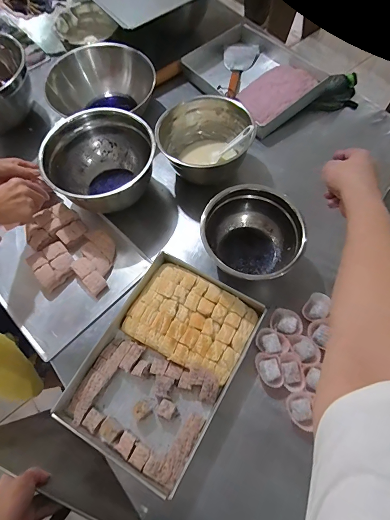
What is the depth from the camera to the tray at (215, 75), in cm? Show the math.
Opposite edges: (212, 39), (301, 110)
Physical span across the view ≈ 28.6 cm
Apparent span = √((301 - 212)² + (110 - 39)²) = 114 px
Focal length ≈ 320 px
Depth = focal length · physical span / apparent span = 320 · 28.6 / 114 = 80.3 cm
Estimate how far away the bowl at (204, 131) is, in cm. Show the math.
Opposite edges: (154, 136), (255, 136)
Physical span across the view ≈ 21.2 cm
Apparent span = 255 - 154 = 101 px
Depth = focal length · physical span / apparent span = 320 · 21.2 / 101 = 67.2 cm
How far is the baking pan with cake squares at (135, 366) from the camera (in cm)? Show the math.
Opposite edges: (208, 276), (110, 460)
Physical span across the view ≈ 34.8 cm
Apparent span = √((208 - 110)² + (460 - 276)²) = 208 px
Depth = focal length · physical span / apparent span = 320 · 34.8 / 208 = 53.5 cm
